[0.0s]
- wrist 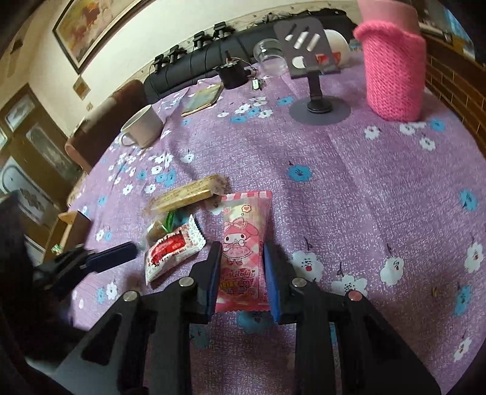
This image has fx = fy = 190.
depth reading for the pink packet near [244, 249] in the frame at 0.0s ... 114 millimeters.
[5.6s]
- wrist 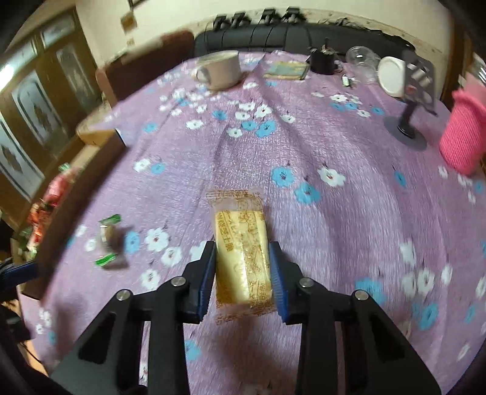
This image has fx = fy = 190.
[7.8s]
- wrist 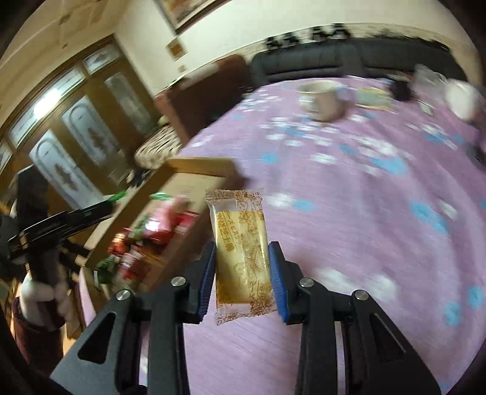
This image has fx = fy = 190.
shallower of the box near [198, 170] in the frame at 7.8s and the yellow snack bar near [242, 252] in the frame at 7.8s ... The yellow snack bar.
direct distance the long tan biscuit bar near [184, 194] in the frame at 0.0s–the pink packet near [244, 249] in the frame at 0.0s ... 86 millimeters.
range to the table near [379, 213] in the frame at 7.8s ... 151 millimeters.
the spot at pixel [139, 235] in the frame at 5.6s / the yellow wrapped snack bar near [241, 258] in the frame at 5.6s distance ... 97 millimeters.
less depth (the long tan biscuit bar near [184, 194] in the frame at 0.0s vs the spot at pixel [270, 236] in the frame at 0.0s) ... The spot at pixel [270, 236] in the frame at 0.0s.
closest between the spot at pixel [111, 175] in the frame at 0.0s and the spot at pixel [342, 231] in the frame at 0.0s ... The spot at pixel [342, 231] in the frame at 0.0s.
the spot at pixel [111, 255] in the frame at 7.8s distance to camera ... 249 millimeters.
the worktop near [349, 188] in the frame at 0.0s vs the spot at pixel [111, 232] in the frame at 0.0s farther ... The spot at pixel [111, 232] in the frame at 0.0s.
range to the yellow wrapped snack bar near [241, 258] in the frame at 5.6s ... 110 millimeters.
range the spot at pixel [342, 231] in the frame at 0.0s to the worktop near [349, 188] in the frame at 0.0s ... 37 millimeters.
